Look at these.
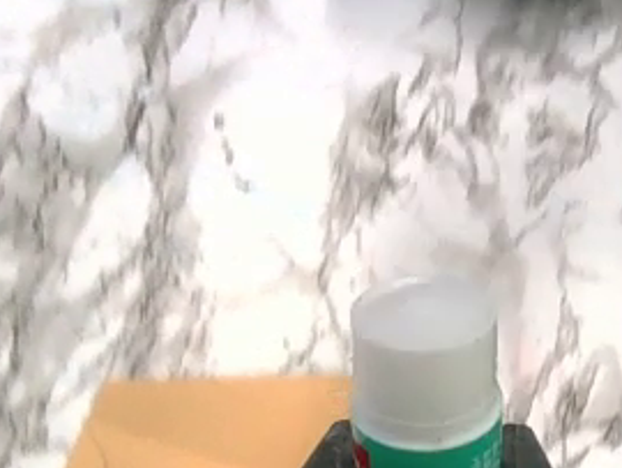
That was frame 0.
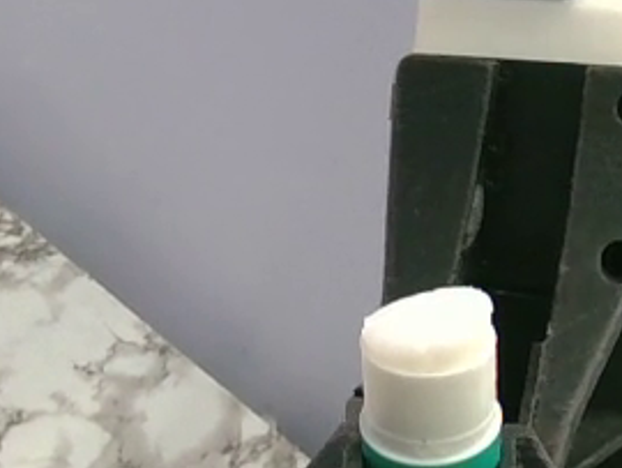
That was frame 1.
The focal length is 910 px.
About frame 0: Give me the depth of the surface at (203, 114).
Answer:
0.463 metres
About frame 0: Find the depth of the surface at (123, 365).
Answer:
0.394 metres
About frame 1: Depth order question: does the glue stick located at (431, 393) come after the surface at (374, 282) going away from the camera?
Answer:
no
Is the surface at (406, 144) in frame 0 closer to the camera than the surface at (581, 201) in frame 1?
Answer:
no
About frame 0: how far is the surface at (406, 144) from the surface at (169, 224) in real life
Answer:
0.131 metres
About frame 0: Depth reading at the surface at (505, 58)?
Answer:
0.523 metres
